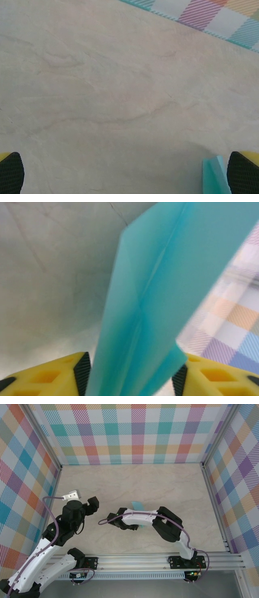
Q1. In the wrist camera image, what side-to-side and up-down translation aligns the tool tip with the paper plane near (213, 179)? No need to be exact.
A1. 15 cm to the right, 26 cm down

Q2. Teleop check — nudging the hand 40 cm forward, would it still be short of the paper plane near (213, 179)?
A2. no

